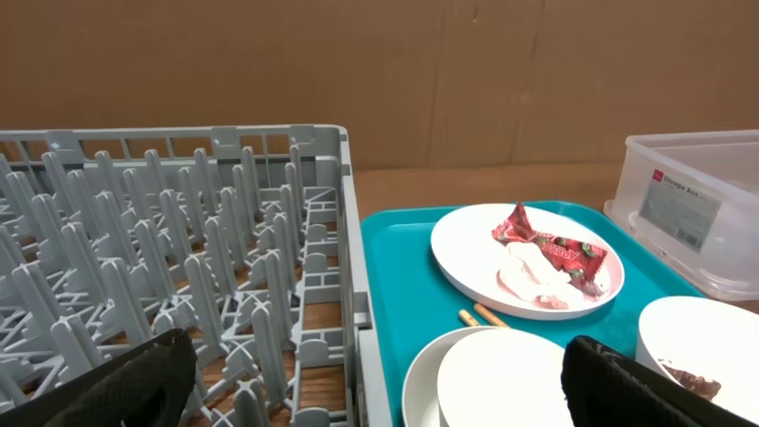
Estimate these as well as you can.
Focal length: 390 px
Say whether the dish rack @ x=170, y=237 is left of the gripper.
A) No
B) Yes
B
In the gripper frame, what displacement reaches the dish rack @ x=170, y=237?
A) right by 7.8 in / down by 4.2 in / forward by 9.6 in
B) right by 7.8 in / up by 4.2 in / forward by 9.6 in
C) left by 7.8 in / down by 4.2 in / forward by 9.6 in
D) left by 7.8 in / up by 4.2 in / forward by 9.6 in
C
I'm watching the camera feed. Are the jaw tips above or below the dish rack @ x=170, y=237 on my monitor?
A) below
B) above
A
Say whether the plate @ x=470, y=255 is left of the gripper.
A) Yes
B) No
B
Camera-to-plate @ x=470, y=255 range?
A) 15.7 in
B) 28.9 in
A
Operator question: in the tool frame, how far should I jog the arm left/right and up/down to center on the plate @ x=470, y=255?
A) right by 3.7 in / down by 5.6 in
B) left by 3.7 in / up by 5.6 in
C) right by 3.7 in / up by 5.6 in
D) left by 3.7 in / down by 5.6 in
A
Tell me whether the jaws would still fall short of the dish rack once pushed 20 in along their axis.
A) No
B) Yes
A
